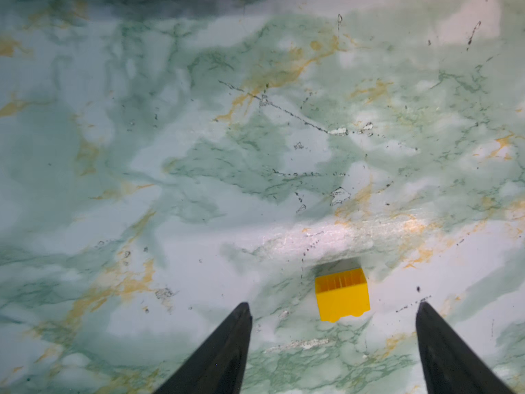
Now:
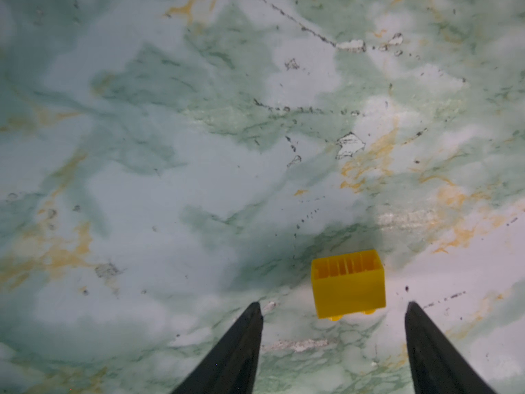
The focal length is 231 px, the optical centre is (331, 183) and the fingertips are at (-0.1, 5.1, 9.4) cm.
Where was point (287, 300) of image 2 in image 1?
[297, 309]
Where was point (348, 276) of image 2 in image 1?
[342, 288]
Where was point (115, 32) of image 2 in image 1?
[180, 132]
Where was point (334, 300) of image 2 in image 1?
[333, 307]
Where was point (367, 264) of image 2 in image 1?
[356, 279]
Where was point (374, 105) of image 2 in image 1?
[355, 168]
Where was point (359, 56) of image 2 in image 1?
[343, 138]
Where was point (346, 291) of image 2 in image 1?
[341, 300]
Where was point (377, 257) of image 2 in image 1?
[363, 273]
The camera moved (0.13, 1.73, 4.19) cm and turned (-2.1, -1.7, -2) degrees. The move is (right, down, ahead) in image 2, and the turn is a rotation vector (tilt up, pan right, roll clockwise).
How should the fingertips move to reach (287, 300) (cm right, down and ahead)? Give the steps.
Same point in image 1: (297, 309)
Lens distortion: small
Corrected for the turn = (297, 309) rotated by (2.1, 1.7, 2) degrees = (300, 297)
Parallax in x = 300 - 287 = 13 px
Pixels from centre = 300 - 331 = -31 px
Depth = (focal length * move right - pixels from centre * move ahead) / parallax = (231 * 0.13 - (-31) * 4.19) / 13 = (30.03 - (-129.89)) / 13 = 159.92 / 13 = 12.3 cm
Right of the camera: about -2.3 cm
Down from the camera: about 5.9 cm
Offset = (right, down, depth) - fingertips = (-2.3, 5.9, 12.3) - (-0.1, 5.1, 9.4) = (-2.2, 0.8, 2.9) cm
Is that point where the fingertips would close? no
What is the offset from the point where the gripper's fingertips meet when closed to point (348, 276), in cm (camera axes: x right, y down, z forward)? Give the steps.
Same point in image 1: (342, 288)
Lens distortion: small
Corrected for the turn = (342, 288) rotated by (2.1, 1.7, 2) degrees = (345, 279)
Parallax in x = 345 - 348 = -3 px, too small to triangulate
Depth: about 9.8 cm
Right of the camera: about 0.7 cm
Down from the camera: about 3.7 cm
Offset = (right, down, depth) - fingertips = (0.7, 3.7, 9.8) - (-0.1, 5.1, 9.4) = (0.8, -1.4, 0.4) cm
Is that point where the fingertips would close? maybe
